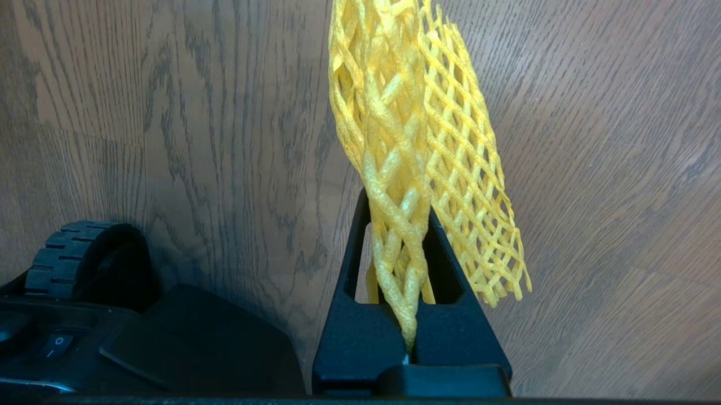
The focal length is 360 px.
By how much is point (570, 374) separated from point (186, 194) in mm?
637

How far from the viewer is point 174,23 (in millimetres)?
367

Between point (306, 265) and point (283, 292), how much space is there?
0.06 metres

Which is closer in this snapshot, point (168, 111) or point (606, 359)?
point (168, 111)

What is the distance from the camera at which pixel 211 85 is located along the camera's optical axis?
394mm

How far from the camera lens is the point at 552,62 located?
0.36m

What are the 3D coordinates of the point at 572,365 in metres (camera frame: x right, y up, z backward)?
(0.332, -0.256, -0.560)

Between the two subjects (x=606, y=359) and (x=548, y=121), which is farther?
(x=606, y=359)

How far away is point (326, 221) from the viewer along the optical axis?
46.4cm

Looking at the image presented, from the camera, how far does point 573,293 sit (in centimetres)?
49.5

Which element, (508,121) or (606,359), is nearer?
(508,121)

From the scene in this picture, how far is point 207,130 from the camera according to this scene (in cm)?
41.8

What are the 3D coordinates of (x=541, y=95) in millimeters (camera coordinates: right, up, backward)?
(190, 114, -376)

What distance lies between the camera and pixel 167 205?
1.537ft

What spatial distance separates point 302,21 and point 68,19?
0.24 metres

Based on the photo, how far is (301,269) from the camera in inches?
19.81

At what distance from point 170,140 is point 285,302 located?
0.27m

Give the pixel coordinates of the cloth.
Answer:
(417, 140)
